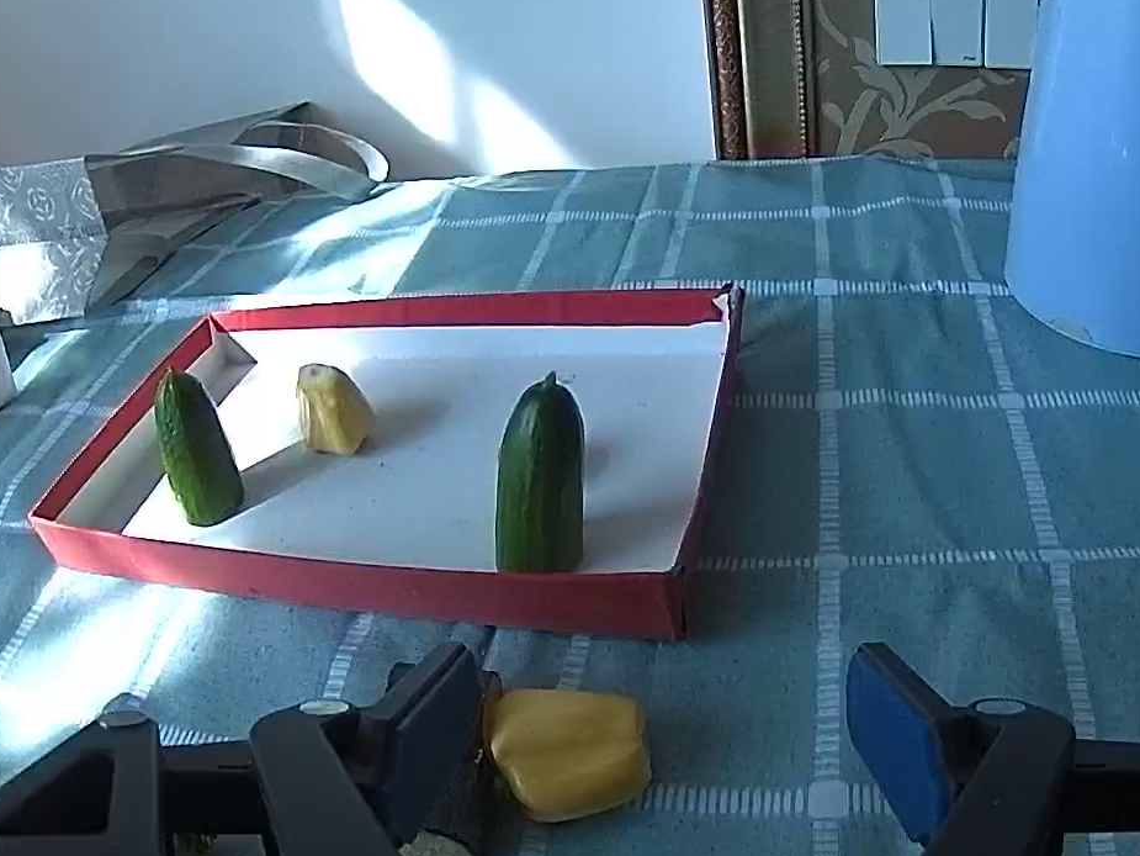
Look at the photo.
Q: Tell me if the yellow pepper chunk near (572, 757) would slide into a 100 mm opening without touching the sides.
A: Yes
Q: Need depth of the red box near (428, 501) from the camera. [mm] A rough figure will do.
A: 397
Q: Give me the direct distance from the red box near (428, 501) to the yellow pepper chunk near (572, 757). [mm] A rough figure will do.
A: 164
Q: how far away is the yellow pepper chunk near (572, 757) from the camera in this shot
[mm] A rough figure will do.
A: 269
